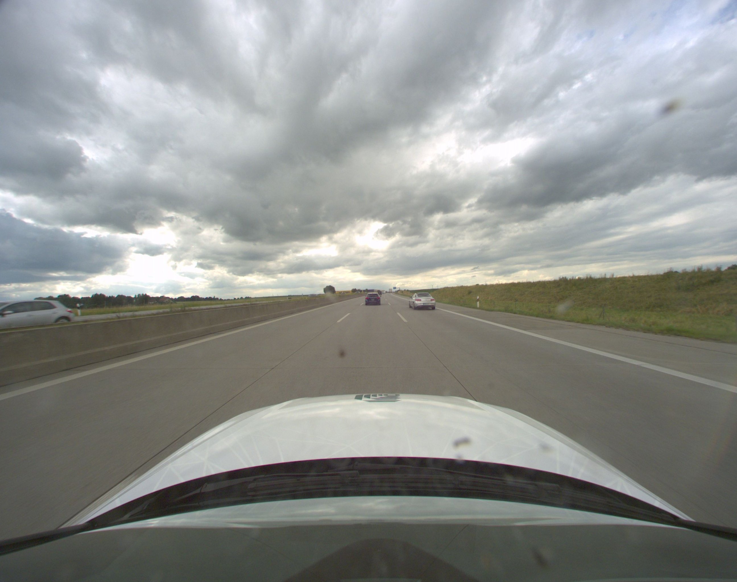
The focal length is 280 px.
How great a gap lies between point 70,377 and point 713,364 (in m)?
12.4

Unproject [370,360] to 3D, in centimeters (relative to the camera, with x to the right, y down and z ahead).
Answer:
(-8, 158, 619)

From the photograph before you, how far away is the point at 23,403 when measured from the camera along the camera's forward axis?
3.98 m

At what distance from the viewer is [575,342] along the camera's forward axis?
784 cm

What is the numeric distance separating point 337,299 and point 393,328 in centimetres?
3367

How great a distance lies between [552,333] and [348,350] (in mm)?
7169

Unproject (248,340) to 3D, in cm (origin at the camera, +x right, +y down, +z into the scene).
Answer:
(-416, 167, 916)

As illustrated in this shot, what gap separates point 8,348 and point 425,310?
20113 mm

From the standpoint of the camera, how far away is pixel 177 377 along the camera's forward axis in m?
5.12

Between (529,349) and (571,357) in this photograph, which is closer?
(571,357)

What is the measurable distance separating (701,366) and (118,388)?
34.5ft

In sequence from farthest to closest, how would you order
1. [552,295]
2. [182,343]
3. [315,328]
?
[552,295] → [315,328] → [182,343]

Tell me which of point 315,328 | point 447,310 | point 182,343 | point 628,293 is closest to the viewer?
point 182,343

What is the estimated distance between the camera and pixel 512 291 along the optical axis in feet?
202

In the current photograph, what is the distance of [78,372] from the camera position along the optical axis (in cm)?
552

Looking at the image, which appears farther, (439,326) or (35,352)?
(439,326)

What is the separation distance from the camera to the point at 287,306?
20.0 metres

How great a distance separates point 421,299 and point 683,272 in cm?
3323

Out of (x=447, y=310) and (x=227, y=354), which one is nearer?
(x=227, y=354)

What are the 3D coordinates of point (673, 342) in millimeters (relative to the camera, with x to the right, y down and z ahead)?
(8231, 1445, 7568)

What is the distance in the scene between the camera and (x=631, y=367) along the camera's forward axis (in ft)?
17.4

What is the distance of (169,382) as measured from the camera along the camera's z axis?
483cm

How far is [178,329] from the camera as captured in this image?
9040 millimetres
